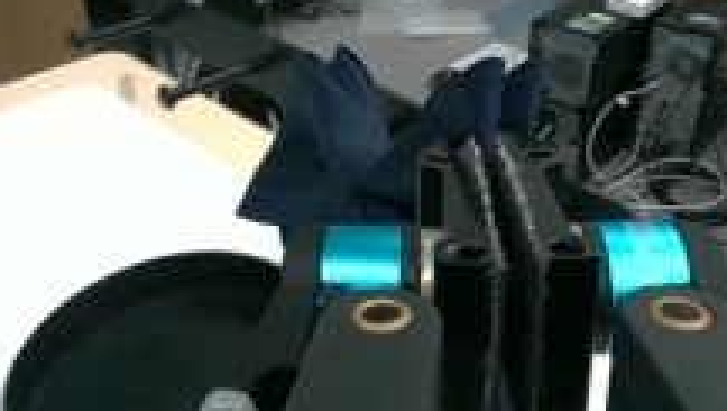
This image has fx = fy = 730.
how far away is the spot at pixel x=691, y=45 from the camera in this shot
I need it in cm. 153.0cm
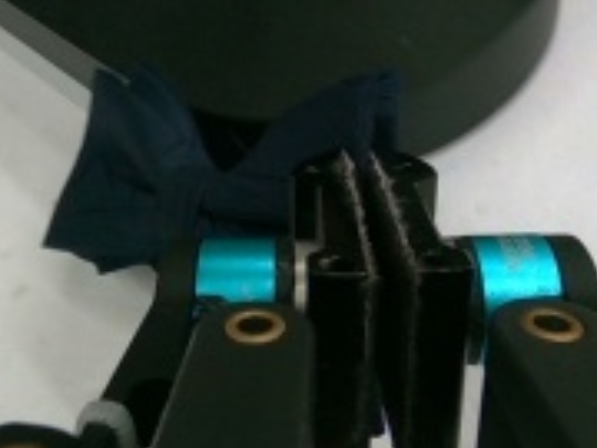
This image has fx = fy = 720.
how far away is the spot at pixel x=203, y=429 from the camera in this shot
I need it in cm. 5.7cm
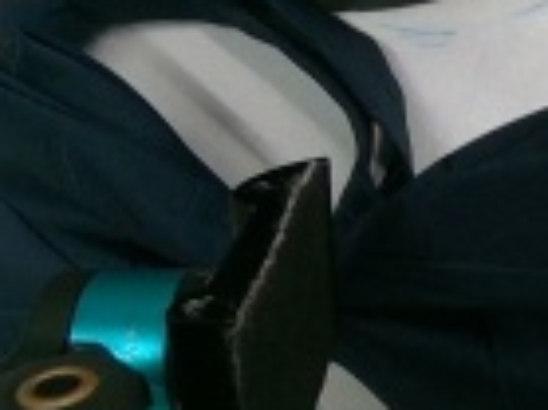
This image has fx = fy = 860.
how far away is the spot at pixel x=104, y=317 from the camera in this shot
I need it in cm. 8.2cm
